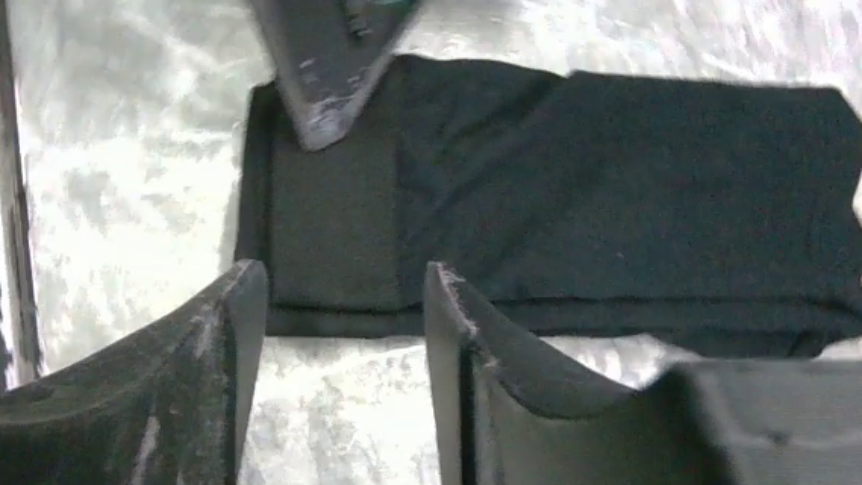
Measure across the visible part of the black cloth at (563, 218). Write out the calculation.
Real size ~ 9.1 cm
Endpoints: (558, 333), (570, 75)
Apparent size = sqrt((570 - 558)**2 + (333 - 75)**2) = 258 px
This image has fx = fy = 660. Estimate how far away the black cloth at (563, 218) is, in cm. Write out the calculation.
Depth = focal length * real size / apparent size = 660 * 9.1 / 258 = 23.3 cm
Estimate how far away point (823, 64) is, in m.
0.275
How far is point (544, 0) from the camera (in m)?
0.244
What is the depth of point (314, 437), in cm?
21.2
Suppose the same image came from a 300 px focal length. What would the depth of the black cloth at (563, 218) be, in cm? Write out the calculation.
Depth = focal length * real size / apparent size = 300 * 9.1 / 258 = 10.6 cm
